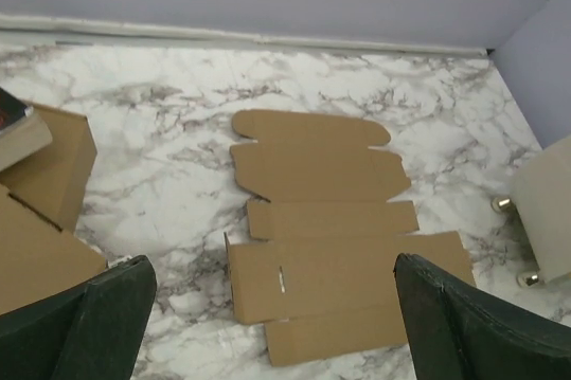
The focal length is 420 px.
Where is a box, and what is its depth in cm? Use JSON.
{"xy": [318, 283], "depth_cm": 49.4}
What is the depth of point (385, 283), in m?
0.53
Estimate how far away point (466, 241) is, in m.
0.62
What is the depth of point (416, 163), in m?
0.65
